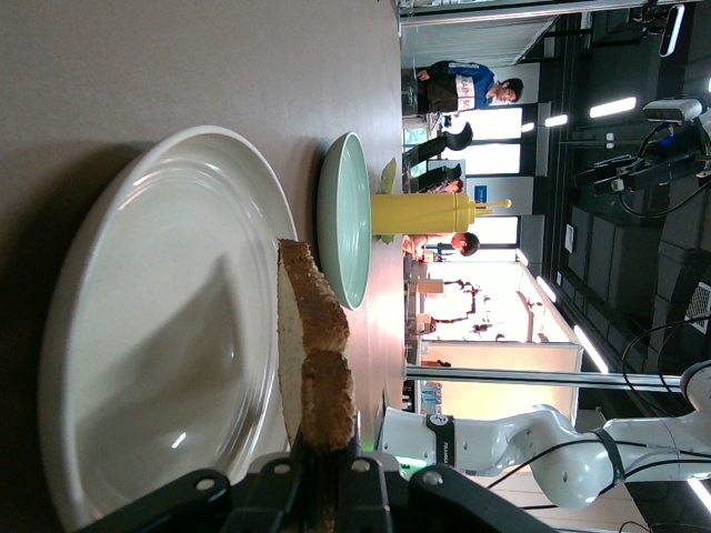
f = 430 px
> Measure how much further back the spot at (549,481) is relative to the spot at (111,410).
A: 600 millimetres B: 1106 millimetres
A
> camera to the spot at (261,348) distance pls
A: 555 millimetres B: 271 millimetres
B
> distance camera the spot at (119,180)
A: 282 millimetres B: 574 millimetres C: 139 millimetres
C
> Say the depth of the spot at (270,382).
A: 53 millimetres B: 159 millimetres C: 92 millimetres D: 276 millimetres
D
